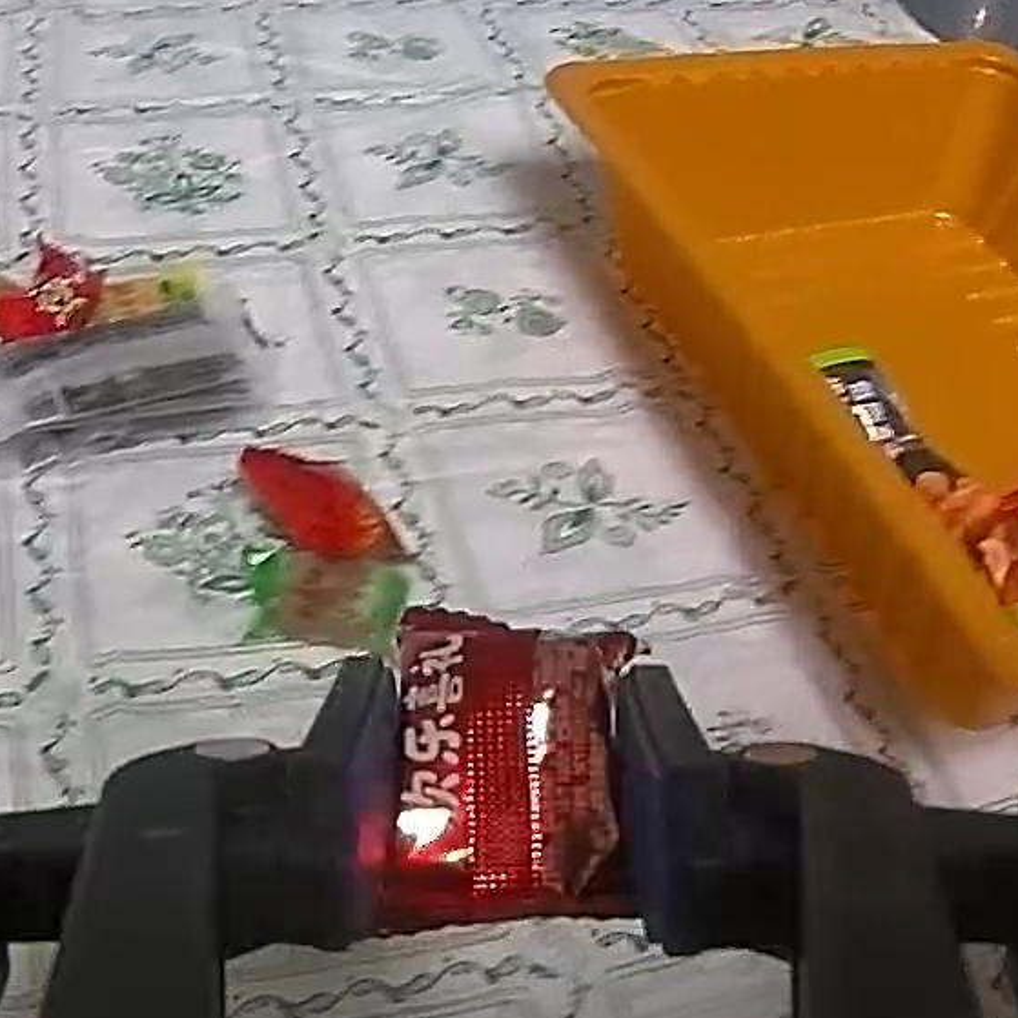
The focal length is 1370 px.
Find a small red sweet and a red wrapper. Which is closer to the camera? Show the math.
Small red sweet: pixel (308, 503), depth ≈ 35.4 cm
Red wrapper: pixel (501, 791), depth ≈ 12.9 cm
Compare the depths: 12.9 < 35.4
Closer: red wrapper
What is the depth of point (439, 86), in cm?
55.7
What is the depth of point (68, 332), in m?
0.388
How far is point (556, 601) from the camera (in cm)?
36.1
